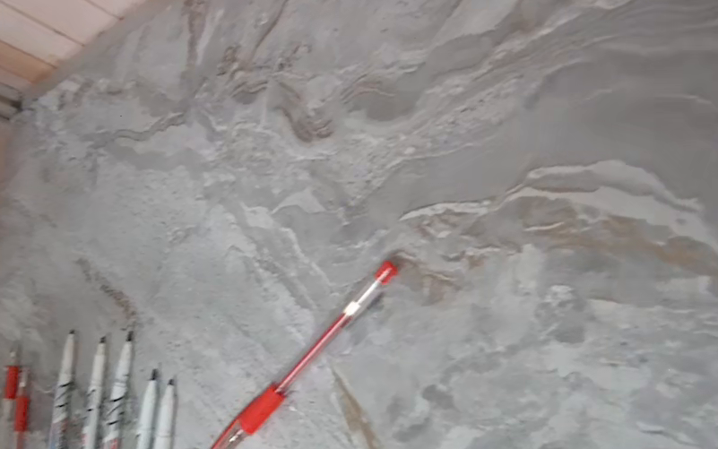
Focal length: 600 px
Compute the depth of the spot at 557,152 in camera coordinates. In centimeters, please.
25 cm

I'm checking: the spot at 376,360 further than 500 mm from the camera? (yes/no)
no

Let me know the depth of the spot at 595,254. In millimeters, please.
233 mm

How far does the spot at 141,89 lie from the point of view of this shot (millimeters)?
463 mm

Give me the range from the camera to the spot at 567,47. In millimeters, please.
258 mm

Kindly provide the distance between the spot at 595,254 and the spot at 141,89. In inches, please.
14 in

